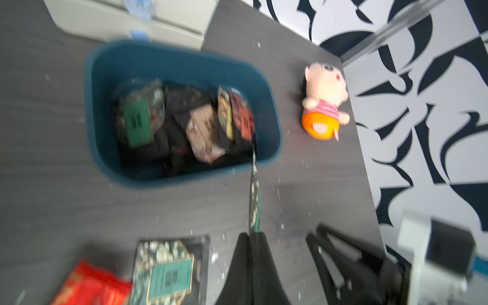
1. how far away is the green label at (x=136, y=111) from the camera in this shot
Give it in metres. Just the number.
0.205
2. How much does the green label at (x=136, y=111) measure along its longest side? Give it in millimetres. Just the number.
51
